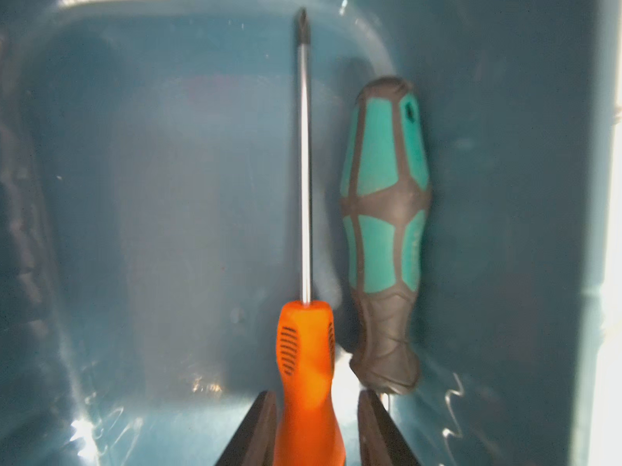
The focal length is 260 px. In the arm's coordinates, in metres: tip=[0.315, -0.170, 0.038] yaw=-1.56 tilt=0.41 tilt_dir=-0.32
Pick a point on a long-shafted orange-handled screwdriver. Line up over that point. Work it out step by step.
Long-shafted orange-handled screwdriver: pixel (308, 355)
Where the gripper would land: (303, 395)
Error right in the picture: about 0.001 m
Error up in the picture: about 0.016 m
Picture right, in the arm's axes = (cos(yaw), sin(yaw)) = (cos(-1.56), sin(-1.56)) = (0.011, -1.000)
Picture up, in the arm's axes = (-sin(yaw), cos(yaw)) = (1.000, 0.011)
Move = error right * picture right + error up * picture up = 0.001 * (0.011, -1.000) + 0.016 * (1.000, 0.011) = (0.016, -0.001) m
Goal = tip + move = (0.315, -0.170) + (0.016, -0.001) = (0.331, -0.171) m
Length of the move = sqrt(0.016^2 + (-0.001)^2) = 0.016 m
Already lined up (within 0.02 m)? 0.016 < 0.02, so yes
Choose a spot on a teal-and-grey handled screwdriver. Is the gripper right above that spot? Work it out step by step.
Teal-and-grey handled screwdriver: pixel (385, 226)
Where the gripper would land: (303, 395)
Error right in the picture: about 0.026 m
Error up in the picture: about 0.058 m
Picture right, in the arm's axes = (cos(yaw), sin(yaw)) = (cos(-1.56), sin(-1.56)) = (0.011, -1.000)
Picture up, in the arm's axes = (-sin(yaw), cos(yaw)) = (1.000, 0.011)
Move = error right * picture right + error up * picture up = 0.026 * (0.011, -1.000) + 0.058 * (1.000, 0.011) = (0.058, -0.025) m
Goal = tip + move = (0.315, -0.170) + (0.058, -0.025) = (0.373, -0.195) m
Length of the move = sqrt(0.058^2 + (-0.025)^2) = 0.063 m
Lined up (within 0.02 m)? 0.063 >= 0.02, so no
